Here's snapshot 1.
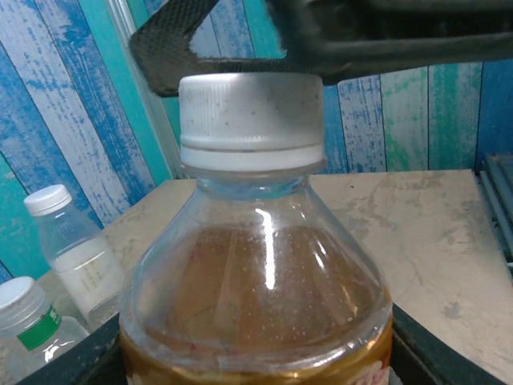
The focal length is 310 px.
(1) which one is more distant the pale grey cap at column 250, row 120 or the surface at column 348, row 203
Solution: The surface at column 348, row 203
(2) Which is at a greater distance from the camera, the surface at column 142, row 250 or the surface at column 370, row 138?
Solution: The surface at column 370, row 138
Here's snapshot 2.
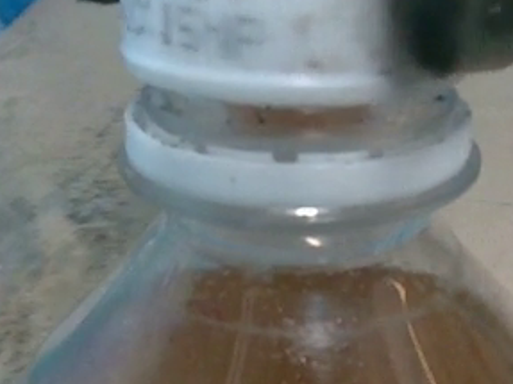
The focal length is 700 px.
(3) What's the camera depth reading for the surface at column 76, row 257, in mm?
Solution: 384 millimeters
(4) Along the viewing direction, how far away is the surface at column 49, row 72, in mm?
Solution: 584 millimeters
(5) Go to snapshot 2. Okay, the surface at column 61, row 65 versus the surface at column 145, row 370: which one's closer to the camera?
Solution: The surface at column 145, row 370
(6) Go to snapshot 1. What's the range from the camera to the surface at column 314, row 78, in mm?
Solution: 57 millimeters
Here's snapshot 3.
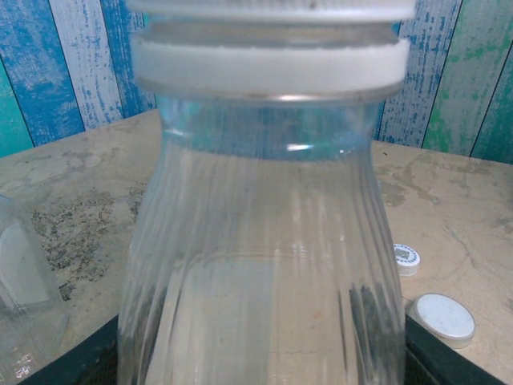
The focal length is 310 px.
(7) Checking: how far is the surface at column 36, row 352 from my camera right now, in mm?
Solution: 200 millimeters
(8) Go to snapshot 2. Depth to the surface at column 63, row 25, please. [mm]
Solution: 654 millimeters
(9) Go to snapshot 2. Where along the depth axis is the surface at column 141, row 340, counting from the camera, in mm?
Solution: 64 millimeters
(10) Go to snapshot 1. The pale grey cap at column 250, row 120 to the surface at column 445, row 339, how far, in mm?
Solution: 338 millimeters
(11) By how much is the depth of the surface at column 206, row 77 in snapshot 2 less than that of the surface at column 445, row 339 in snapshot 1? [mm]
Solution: 246 millimeters
